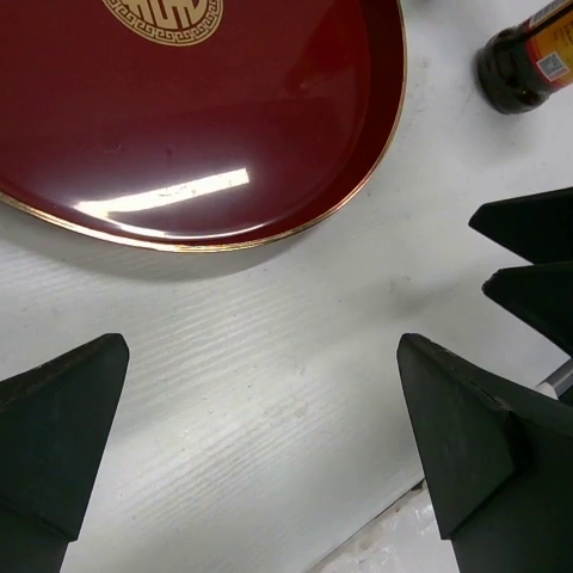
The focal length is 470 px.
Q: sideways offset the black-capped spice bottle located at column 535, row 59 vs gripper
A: It comes to 19.1 centimeters to the right.
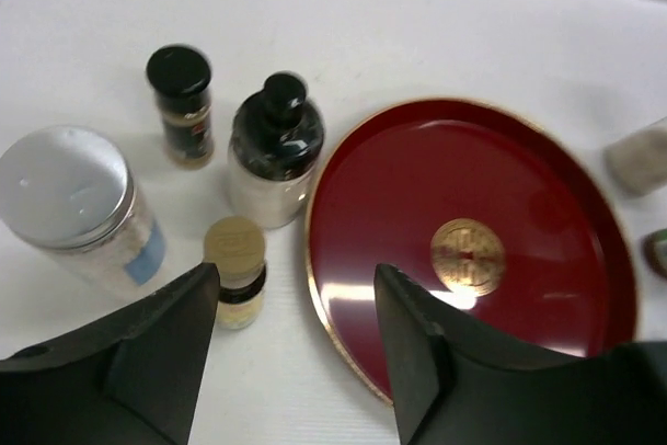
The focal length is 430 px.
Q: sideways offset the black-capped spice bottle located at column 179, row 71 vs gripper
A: It comes to 7.8 centimeters to the left.
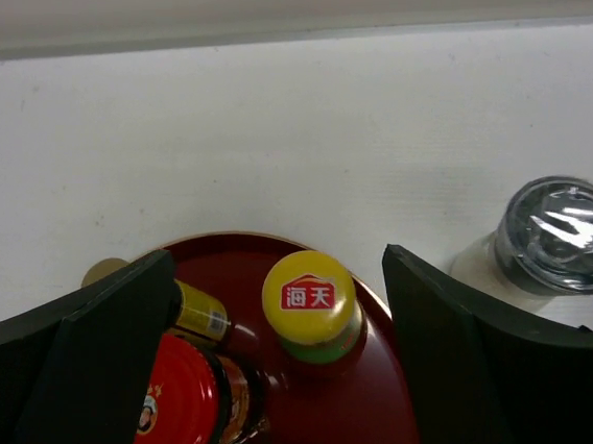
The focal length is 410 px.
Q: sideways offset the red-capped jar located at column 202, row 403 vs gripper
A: It comes to 3.5 centimeters to the left.
